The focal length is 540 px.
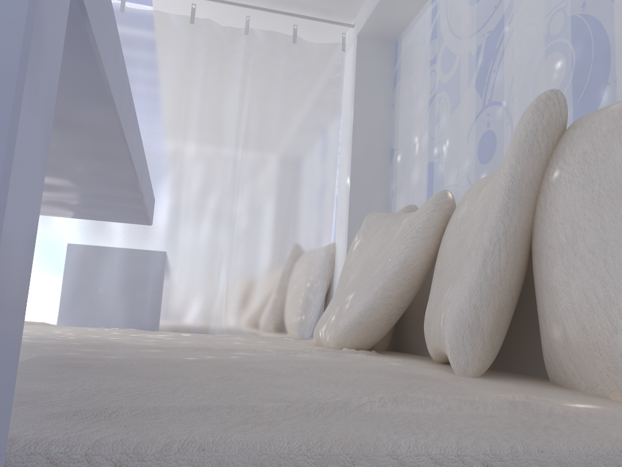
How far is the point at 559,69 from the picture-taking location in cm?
144

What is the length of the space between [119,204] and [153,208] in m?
0.22

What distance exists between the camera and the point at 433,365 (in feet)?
3.67

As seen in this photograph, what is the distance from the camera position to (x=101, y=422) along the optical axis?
384 millimetres

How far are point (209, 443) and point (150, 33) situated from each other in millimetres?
2474

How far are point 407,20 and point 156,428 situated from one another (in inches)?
97.2

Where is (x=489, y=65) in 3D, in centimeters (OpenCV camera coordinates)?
(59, -56, 179)

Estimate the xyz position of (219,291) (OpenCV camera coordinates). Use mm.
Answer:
(-407, 258, 2399)

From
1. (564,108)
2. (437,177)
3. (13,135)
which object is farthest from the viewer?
(437,177)

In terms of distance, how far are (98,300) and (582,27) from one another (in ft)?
6.55

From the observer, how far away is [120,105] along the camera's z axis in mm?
589

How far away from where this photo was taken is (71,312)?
7.27ft

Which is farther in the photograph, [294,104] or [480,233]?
[294,104]

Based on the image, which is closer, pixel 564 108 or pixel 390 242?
pixel 564 108

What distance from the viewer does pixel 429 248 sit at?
1.40 meters

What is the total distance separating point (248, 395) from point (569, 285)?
515mm

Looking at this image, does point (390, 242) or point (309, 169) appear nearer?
point (390, 242)

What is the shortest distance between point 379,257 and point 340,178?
1231 mm

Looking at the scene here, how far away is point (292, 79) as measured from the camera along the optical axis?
2619 mm

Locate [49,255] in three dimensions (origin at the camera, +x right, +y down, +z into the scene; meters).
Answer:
(-1.10, 0.09, 2.27)

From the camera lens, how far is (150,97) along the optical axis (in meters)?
2.44

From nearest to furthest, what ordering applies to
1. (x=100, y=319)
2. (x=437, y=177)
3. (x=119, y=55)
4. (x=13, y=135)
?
(x=13, y=135)
(x=119, y=55)
(x=437, y=177)
(x=100, y=319)

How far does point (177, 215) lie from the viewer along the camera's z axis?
2417 millimetres
